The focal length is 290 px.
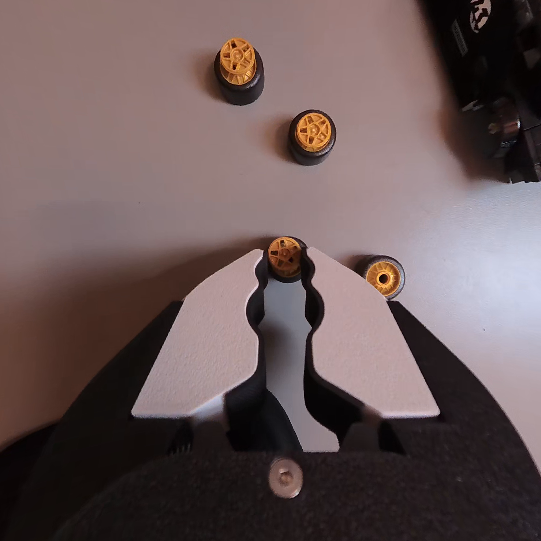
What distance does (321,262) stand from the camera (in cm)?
11.5

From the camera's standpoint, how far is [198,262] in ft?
0.537

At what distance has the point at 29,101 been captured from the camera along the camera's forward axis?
0.161 metres

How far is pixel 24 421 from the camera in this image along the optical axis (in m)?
0.173

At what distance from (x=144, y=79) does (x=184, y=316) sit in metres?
0.138

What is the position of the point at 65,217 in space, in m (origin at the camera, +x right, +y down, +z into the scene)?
(-0.109, -0.029, 0.164)

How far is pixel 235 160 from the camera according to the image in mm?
159

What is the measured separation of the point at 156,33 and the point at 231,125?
59 mm

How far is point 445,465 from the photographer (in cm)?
5.3

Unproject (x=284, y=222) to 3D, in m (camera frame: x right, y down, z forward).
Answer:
(0.008, -0.027, 0.160)

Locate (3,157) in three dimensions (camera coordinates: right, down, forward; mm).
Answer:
(-140, -60, 163)

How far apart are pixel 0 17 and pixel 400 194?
0.225m

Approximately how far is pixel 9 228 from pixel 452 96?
247 mm

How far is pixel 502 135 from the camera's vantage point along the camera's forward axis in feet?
0.435

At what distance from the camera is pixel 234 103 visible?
15.5 centimetres

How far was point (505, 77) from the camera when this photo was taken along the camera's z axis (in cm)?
12.8

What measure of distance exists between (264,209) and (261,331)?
67 millimetres

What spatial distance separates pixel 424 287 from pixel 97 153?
19.1 cm
